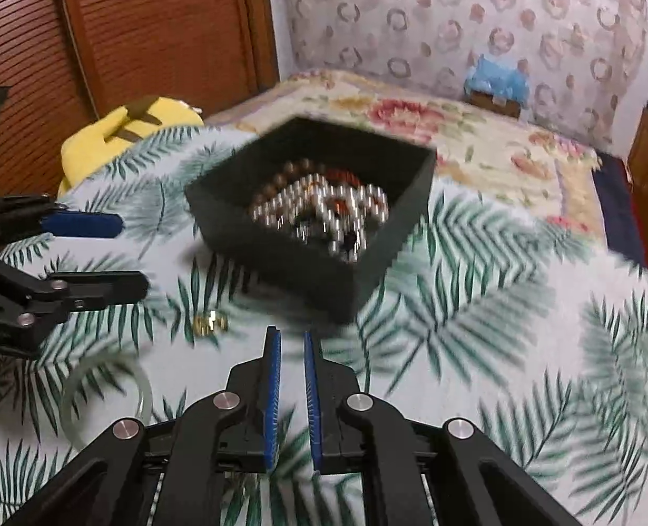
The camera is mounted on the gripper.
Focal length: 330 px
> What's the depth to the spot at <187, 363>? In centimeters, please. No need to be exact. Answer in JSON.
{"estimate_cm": 17}
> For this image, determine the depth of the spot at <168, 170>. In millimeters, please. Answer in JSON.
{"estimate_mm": 320}
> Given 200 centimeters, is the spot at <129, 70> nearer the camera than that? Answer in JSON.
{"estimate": true}
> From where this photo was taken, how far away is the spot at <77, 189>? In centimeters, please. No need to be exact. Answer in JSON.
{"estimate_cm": 32}
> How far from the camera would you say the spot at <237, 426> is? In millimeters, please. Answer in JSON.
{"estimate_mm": 71}
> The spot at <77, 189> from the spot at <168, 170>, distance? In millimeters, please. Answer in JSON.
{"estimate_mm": 142}
